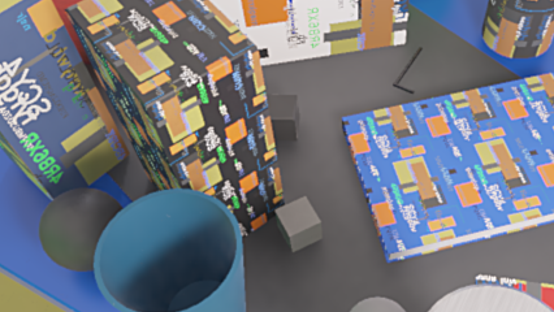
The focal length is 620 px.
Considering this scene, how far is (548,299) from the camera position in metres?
0.393

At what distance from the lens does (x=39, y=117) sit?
1.374ft

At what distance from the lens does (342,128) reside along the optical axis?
493 mm

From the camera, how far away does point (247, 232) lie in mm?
445

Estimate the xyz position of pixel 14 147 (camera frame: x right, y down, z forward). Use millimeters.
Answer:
(-166, -4, 418)

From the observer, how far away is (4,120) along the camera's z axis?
15.79 inches

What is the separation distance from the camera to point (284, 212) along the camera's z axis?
1.404 ft

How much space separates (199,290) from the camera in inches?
16.62

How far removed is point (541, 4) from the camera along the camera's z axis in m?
0.468

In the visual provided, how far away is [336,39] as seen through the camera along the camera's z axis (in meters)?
0.531
